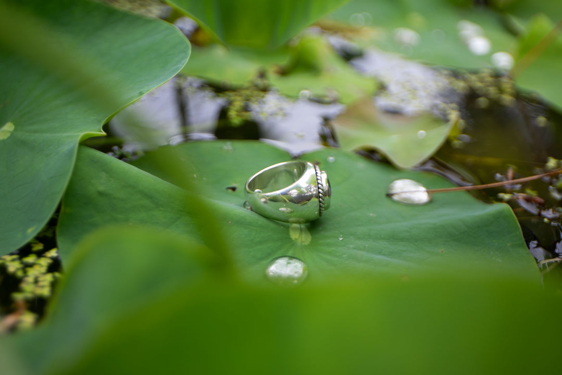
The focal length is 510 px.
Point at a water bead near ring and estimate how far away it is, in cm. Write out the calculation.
Position in the image: (286, 271)
Endpoints: (265, 271), (308, 271)
Size in the image = 308 - 265 = 43 px
Real size ≈ 1.2 cm
Depth = focal length · real size / size in the image = 510 · 1.2 / 43 = 14.2 cm
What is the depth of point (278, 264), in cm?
15.2
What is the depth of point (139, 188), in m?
0.157
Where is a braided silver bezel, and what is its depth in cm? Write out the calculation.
Position in the image: (320, 190)
Endpoints: (317, 165), (321, 215)
Size in the image = √((321 - 317)² + (215 - 165)²) = 50 px
Real size ≈ 1.6 cm
Depth = focal length · real size / size in the image = 510 · 1.6 / 50 = 16.3 cm
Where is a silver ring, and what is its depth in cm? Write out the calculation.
Position in the image: (289, 191)
Endpoints: (245, 191), (331, 191)
Size in the image = 331 - 245 = 86 px
Real size ≈ 2.7 cm
Depth = focal length · real size / size in the image = 510 · 2.7 / 86 = 16.0 cm
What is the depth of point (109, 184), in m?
0.155
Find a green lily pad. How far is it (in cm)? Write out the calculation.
Position in the image: (263, 239)
Endpoints: (67, 188), (522, 242)
Size in the image = √((522 - 67)² + (242 - 188)²) = 458 px
Real size ≈ 14.7 cm
Depth = focal length · real size / size in the image = 510 · 14.7 / 458 = 16.4 cm
